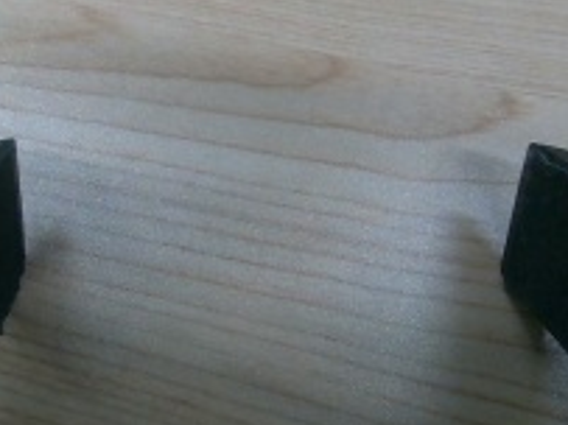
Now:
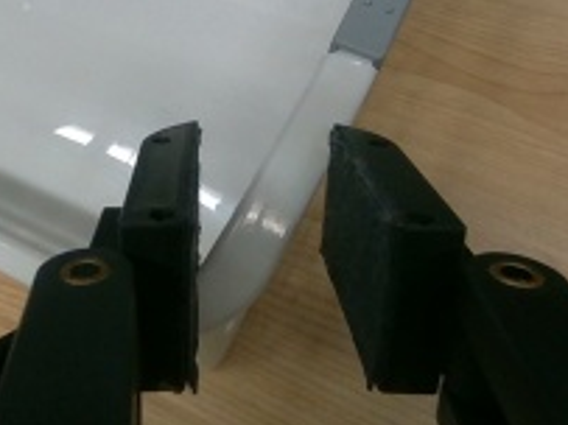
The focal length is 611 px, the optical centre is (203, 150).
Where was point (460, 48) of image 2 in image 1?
out of view
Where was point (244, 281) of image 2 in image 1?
moved
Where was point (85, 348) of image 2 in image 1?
on the gripper
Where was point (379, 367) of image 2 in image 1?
on the gripper
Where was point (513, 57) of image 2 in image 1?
out of view
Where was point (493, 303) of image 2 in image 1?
on the gripper
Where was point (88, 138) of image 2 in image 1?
out of view
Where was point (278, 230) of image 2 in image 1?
moved
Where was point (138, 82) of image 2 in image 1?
out of view
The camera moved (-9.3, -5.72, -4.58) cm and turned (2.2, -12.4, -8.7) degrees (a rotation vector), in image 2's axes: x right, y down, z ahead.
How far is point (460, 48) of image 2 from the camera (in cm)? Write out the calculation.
Match in image 1: out of view, so can't triangulate
Estimated depth ≈ 21.7 cm
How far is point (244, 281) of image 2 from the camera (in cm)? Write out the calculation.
Match in image 1: it moved, so can't triangulate
Estimated depth ≈ 9.6 cm
